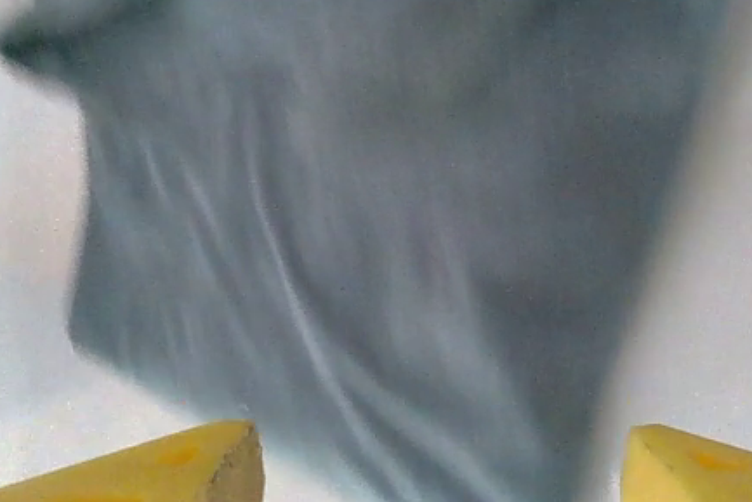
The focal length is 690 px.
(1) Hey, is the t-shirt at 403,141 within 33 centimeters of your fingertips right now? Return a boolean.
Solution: true
